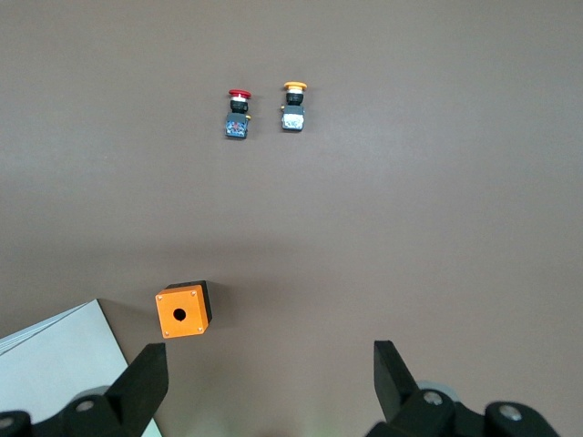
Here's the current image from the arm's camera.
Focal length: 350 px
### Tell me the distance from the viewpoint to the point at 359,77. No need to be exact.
approx. 24 inches

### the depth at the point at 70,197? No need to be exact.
approx. 25 inches

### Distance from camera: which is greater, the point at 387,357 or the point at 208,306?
the point at 208,306

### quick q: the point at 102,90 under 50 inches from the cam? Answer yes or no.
yes

